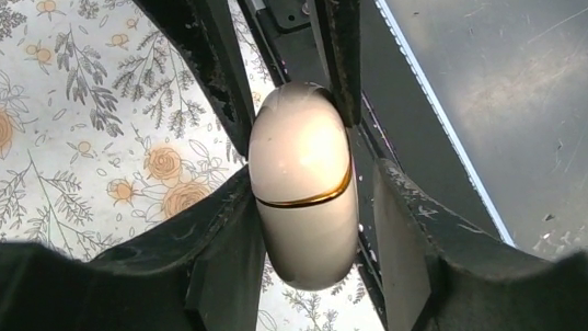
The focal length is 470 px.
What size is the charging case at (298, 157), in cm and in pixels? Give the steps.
Real span ≈ 4.9 cm
Edges: (286, 84), (321, 289)
Span in the image = √((321 - 286)² + (289 - 84)²) = 208 px
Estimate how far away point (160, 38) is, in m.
0.42
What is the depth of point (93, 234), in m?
0.36
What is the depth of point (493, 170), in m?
0.46
